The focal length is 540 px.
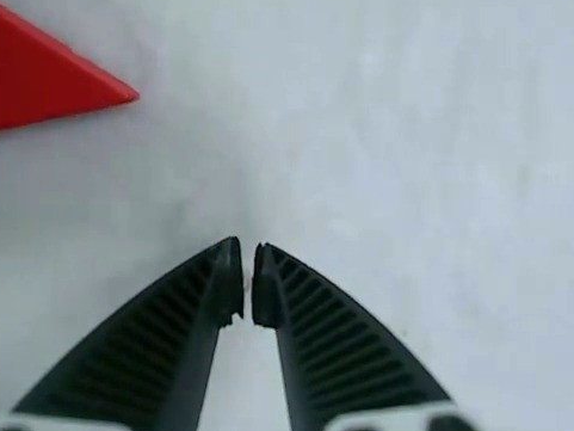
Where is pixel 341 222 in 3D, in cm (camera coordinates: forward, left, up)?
(15.1, -1.5, -0.2)

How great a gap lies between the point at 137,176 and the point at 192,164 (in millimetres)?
14

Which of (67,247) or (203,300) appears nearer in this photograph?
(203,300)

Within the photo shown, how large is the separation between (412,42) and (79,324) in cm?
11.5

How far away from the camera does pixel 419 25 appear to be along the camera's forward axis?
13.6 centimetres

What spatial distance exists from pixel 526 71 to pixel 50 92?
0.390ft

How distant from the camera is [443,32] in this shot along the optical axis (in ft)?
0.451

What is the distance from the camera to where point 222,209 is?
144 millimetres

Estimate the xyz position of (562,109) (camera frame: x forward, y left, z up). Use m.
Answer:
(0.149, -0.074, 0.029)

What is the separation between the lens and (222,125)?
5.38 inches

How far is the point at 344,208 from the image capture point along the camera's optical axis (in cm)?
14.9

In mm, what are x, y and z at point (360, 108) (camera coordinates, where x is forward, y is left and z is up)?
(141, -19, 28)

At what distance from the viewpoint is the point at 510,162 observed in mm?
152

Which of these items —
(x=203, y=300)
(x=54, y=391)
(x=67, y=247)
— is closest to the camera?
(x=54, y=391)

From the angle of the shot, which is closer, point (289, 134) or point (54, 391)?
point (54, 391)

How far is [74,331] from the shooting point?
0.147m

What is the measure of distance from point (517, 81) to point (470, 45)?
0.016 metres

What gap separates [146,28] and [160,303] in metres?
0.066

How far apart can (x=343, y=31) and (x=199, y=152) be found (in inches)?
1.85

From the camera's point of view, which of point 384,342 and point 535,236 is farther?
point 535,236

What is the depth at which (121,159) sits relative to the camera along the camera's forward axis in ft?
0.442

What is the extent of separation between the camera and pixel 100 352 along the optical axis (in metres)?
0.095

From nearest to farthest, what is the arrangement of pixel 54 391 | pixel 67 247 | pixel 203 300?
pixel 54 391 < pixel 203 300 < pixel 67 247
